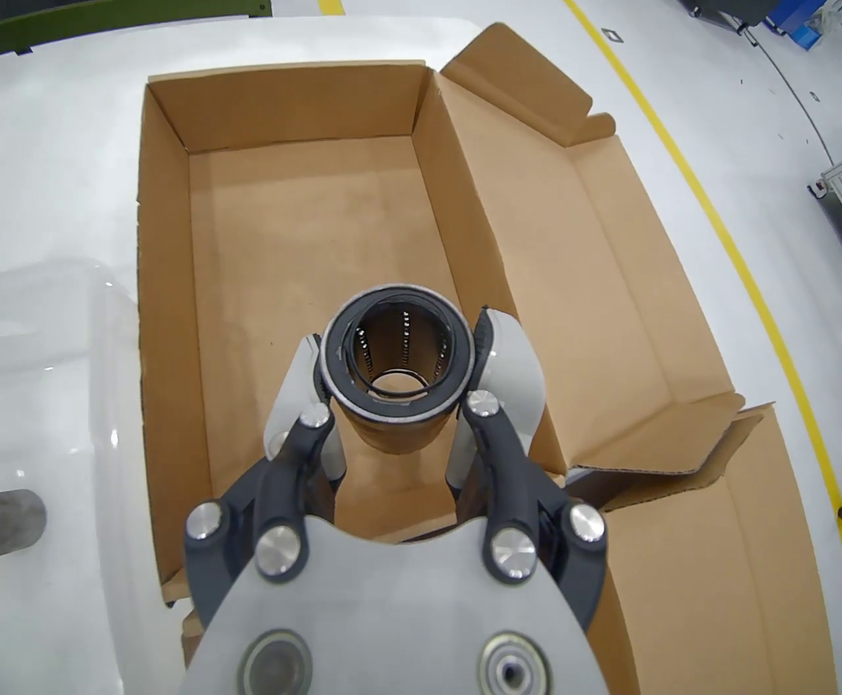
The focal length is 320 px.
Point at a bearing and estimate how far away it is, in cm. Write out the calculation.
Position in the image: (401, 408)
Opposite edges: (340, 405), (466, 320)
Size in pixels = √((466 - 340)² + (405 - 320)²) = 152 px
True size ≈ 5.1 cm
Depth = focal length · true size / size in pixels = 320 · 5.1 / 152 = 10.7 cm
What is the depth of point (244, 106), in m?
0.241
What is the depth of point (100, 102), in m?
0.270
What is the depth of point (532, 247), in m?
0.230
